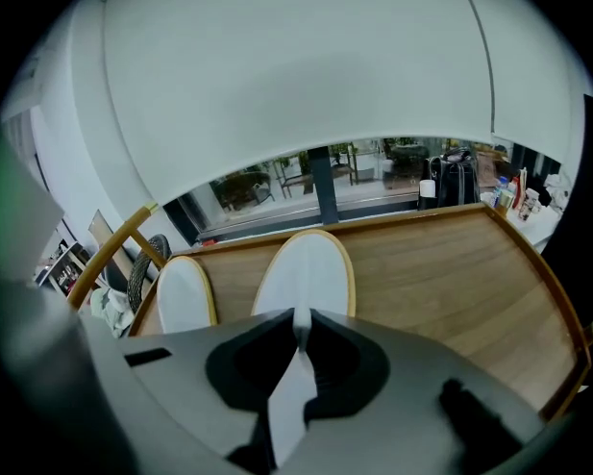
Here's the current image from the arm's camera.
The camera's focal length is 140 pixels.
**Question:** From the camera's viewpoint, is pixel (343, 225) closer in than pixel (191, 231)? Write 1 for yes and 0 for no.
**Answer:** 1

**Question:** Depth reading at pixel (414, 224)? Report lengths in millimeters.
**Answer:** It's roughly 167 mm from the lens.

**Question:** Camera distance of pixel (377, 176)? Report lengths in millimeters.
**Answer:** Approximately 788 mm.

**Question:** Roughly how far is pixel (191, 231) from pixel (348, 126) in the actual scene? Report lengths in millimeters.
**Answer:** Roughly 1068 mm.

